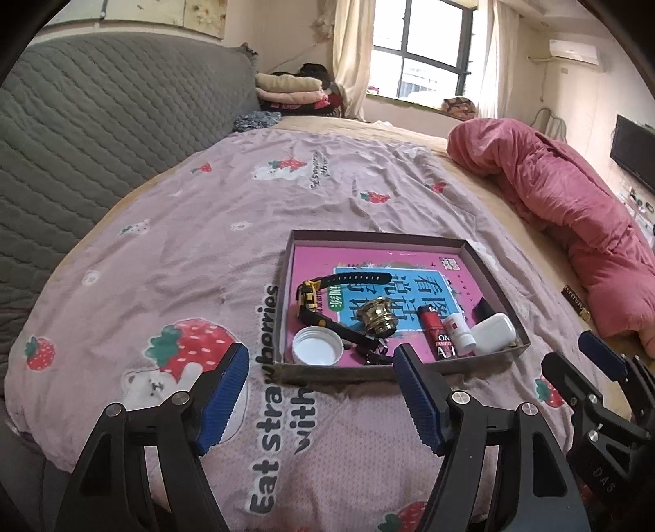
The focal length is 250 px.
Between the spot at pixel (311, 155) and the spot at pixel (488, 331), the object deeper in the scene is the spot at pixel (311, 155).
The picture puts the spot at pixel (403, 251) at a depth of 16 inches.
The distance between the lens and the spot at pixel (323, 325) is 10 inches.
The depth of the spot at pixel (475, 164) is 33 inches.
Measured point to point, the spot at pixel (475, 164) and the spot at pixel (323, 325) are 40 inches apart.
Looking through the camera, the spot at pixel (348, 98) is about 79 inches away.
From the lens, the spot at pixel (190, 217) is about 17 inches away.
